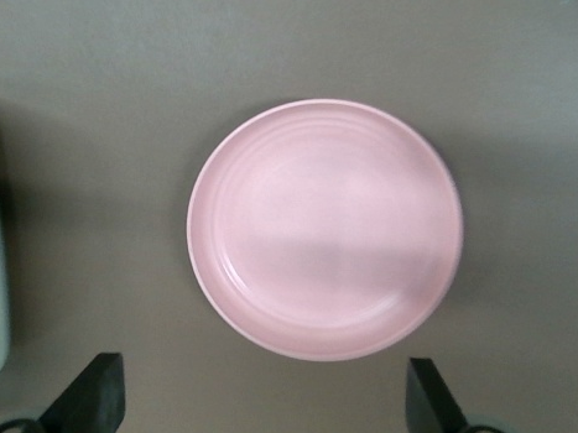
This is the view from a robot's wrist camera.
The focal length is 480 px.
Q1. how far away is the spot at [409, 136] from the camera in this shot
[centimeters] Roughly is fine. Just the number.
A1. 34

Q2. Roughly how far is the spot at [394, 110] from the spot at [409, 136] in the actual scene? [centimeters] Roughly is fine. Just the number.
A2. 2

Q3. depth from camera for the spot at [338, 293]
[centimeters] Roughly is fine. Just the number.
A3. 38

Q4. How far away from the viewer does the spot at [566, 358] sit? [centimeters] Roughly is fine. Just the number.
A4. 39

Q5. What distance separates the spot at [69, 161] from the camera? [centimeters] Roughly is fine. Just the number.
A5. 37

